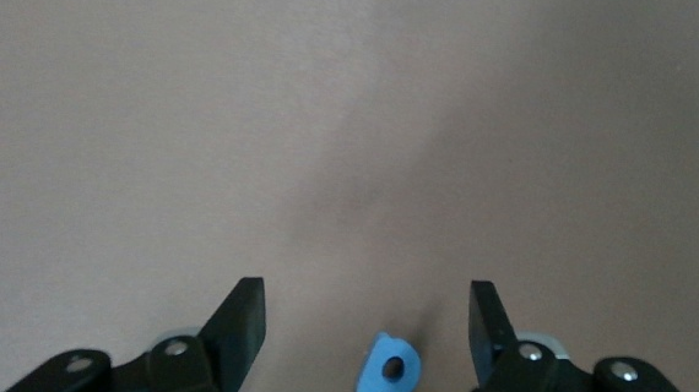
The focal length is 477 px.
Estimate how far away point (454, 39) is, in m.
0.233
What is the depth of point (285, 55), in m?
0.219
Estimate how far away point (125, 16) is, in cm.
20.9
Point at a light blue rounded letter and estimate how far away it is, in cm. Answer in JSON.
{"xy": [388, 388], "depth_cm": 20.4}
